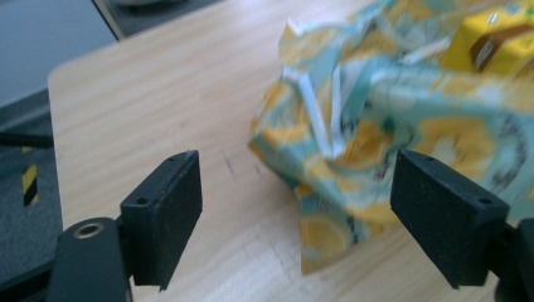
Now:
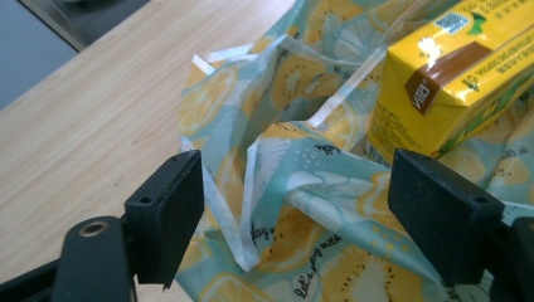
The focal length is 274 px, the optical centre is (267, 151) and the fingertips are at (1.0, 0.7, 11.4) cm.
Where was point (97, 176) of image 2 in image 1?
[165, 117]
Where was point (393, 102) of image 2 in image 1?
[455, 68]
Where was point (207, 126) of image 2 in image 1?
[311, 59]
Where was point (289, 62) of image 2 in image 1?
[371, 35]
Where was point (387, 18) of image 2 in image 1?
[454, 21]
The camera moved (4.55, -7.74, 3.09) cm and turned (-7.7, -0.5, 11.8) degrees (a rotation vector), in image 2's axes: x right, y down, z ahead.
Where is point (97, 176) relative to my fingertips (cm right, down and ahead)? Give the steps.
Same point in image 1: (165, 117)
Lens distortion: small
With the camera's turn undone = (165, 117) rotated by (7.7, 0.5, -11.8) degrees = (157, 101)
Shift in y = 101 − 176 = -75 px
Pixels from centre = 101 − 151 = -50 px
Depth = (focal length × move down − pixels from centre × move ahead) ÷ shift = (274 × (-7.74) − (-50) × 3.09) ÷ (-75) = (-2120.76 − (-154.5)) ÷ (-75) = -1966.26 ÷ (-75) = 26.2 cm
Right of the camera = (x − centre x) × depth ÷ focal length = (97 − 267) × 26.2 ÷ 274 = -16.3 cm
Down from the camera = (y − centre y) × depth ÷ focal length = (176 − 151) × 26.2 ÷ 274 = 2.4 cm
From the fingertips = (right, down, depth) − fingertips = (-16.3, 2.4, 26.2) − (1.0, 0.7, 11.4) = (-17.3, 1.7, 14.8) cm
Between the fingers? no
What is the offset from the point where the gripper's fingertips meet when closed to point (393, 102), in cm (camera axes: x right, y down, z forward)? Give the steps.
Same point in image 1: (455, 68)
Lens distortion: small
With the camera's turn undone = (455, 68) rotated by (7.7, 0.5, -11.8) degrees = (444, -15)
Shift in y = -15 − 102 = -117 px
Pixels from centre = -15 − 151 = -166 px
Depth = (focal length × move down − pixels from centre × move ahead) ÷ shift = (274 × (-7.74) − (-166) × 3.09) ÷ (-117) = (-2120.76 − (-512.94)) ÷ (-117) = -1607.82 ÷ (-117) = 13.7 cm
Right of the camera = (x − centre x) × depth ÷ focal length = (393 − 267) × 13.7 ÷ 274 = 6.3 cm
Down from the camera = (y − centre y) × depth ÷ focal length = (102 − 151) × 13.7 ÷ 274 = -2.4 cm
From the fingertips = (right, down, depth) − fingertips = (6.3, -2.4, 13.7) − (1.0, 0.7, 11.4) = (5.3, -3.1, 2.3) cm
Between the fingers? no
